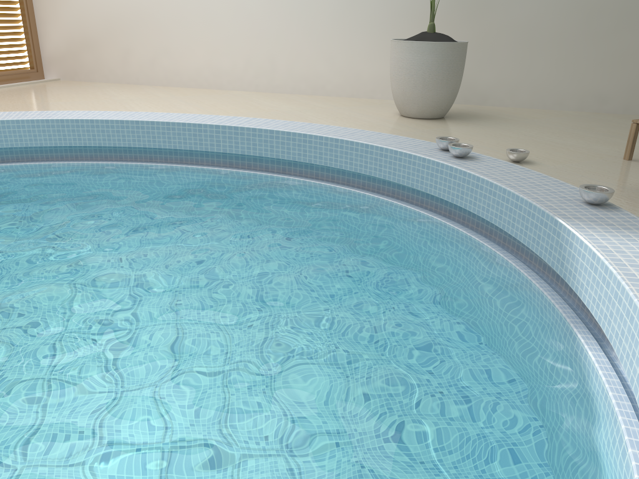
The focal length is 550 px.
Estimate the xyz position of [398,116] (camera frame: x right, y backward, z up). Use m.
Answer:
(0.71, -4.97, 1.11)

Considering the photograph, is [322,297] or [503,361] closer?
[503,361]

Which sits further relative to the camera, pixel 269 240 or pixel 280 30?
pixel 280 30

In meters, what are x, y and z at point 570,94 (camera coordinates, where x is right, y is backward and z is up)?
(2.47, -5.45, 1.43)

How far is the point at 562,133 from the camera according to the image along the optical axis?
439 cm

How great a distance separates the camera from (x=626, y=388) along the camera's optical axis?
5.75 ft

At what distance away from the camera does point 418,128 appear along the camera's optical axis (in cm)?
445

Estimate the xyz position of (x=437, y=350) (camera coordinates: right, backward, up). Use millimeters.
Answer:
(412, -1927, -388)

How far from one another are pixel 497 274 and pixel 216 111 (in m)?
3.27

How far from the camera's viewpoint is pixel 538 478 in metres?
1.40

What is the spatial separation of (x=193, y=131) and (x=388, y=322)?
2.53m

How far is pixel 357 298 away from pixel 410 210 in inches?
47.5

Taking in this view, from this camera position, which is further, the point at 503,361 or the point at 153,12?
the point at 153,12

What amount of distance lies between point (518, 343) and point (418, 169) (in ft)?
4.88

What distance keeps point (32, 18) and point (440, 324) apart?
22.2ft

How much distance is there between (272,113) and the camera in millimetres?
4935

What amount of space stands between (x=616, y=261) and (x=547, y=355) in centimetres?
39

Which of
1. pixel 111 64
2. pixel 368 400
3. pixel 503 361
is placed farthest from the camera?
pixel 111 64

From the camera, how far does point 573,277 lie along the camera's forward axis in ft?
6.85

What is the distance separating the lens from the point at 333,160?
3.70 meters

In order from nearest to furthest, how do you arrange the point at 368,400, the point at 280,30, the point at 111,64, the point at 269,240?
the point at 368,400, the point at 269,240, the point at 280,30, the point at 111,64

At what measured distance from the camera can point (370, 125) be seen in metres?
4.50

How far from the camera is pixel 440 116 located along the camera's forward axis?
16.0ft
